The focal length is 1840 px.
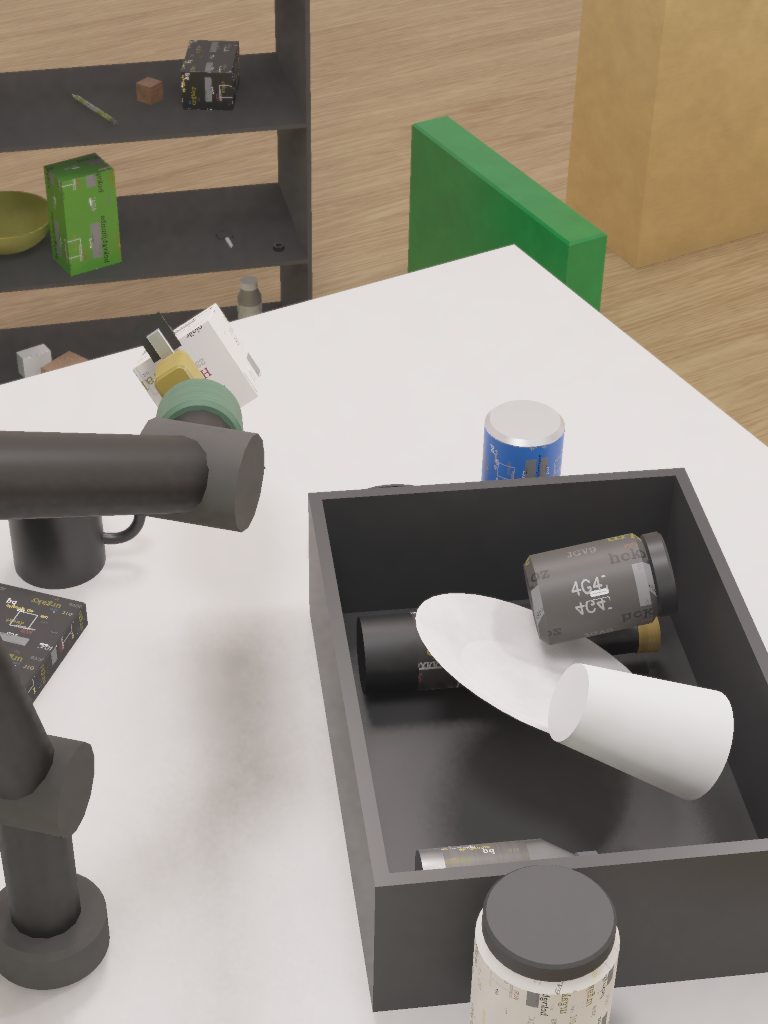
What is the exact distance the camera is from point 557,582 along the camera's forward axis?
1331 millimetres

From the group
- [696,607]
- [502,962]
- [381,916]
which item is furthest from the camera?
[696,607]

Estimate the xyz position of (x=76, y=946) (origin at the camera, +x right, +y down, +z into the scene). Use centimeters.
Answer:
(-19.7, 27.8, 117.7)

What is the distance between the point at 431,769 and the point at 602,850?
0.142 m

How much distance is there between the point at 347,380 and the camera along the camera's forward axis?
5.801ft

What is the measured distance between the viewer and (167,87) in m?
2.921

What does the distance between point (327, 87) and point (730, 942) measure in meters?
3.153

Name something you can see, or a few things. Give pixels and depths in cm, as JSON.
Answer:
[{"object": "cup", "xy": [644, 727], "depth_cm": 118.6}]

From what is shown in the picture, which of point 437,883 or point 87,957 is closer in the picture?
point 437,883

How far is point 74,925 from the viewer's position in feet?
3.901

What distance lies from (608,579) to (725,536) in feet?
0.947

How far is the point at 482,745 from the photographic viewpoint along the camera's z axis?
137.2 centimetres

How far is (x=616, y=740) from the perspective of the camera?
118.5 centimetres

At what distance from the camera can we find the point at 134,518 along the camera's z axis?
1518mm

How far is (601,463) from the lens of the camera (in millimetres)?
1666

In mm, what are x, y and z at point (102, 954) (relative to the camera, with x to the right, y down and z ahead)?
(-184, 290, 1204)

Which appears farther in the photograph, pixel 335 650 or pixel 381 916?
pixel 335 650

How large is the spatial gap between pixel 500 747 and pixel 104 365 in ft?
2.072
